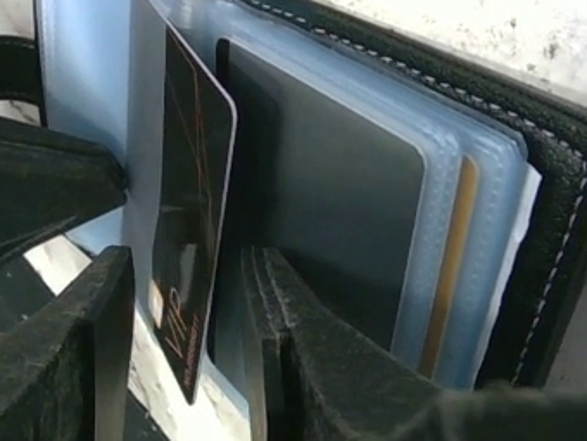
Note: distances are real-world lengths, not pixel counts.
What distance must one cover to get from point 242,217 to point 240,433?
7.8cm

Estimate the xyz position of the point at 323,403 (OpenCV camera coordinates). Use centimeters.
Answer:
(0.3, 1.8, 7.5)

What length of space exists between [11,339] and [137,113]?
0.087m

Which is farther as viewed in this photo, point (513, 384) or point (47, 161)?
point (47, 161)

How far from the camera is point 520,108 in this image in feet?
0.347

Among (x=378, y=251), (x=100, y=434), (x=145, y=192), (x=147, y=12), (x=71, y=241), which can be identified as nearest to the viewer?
(x=100, y=434)

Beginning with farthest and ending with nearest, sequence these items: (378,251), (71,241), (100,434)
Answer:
(71,241) > (378,251) > (100,434)

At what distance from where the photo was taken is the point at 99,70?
18.0cm

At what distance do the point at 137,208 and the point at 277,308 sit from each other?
87 mm

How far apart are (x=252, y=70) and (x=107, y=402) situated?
63 millimetres

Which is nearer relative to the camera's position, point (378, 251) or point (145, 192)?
point (378, 251)

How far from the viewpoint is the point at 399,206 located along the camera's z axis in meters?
0.118

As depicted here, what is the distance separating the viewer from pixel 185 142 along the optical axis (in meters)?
0.154

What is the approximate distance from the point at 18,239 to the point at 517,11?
0.447ft

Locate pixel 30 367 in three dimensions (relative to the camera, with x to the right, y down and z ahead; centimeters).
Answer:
(-3.0, 1.7, 8.4)

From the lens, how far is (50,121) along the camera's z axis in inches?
8.07

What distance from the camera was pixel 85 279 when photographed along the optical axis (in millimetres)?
121

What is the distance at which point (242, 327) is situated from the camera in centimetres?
16.7

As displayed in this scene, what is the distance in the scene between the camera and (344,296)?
135 mm

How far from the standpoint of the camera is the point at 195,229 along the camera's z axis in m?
0.160

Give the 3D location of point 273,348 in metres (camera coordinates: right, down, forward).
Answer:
(-0.003, 0.016, 0.096)

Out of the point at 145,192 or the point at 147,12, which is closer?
the point at 147,12

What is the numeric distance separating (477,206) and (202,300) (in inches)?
3.04
